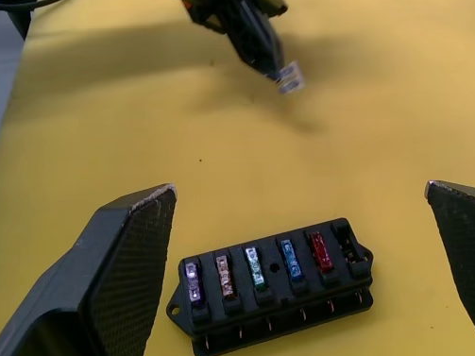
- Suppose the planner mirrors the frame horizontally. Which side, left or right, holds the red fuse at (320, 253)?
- Left
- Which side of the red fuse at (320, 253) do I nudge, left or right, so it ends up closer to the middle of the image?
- Right
